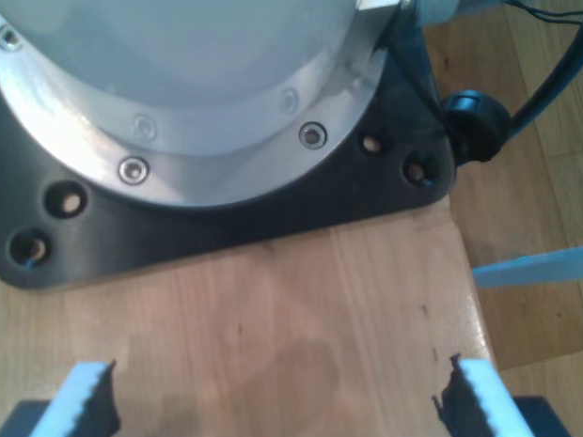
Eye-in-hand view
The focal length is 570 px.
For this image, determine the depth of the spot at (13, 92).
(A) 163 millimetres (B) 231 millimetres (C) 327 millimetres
A
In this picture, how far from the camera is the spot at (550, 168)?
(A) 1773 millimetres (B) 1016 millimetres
B
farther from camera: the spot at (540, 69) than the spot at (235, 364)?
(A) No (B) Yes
B
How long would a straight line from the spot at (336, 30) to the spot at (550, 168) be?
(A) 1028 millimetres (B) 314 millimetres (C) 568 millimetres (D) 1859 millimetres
A
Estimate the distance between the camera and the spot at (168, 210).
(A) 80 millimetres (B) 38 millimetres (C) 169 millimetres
C
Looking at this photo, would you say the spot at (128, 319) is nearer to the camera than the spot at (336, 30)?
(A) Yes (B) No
B
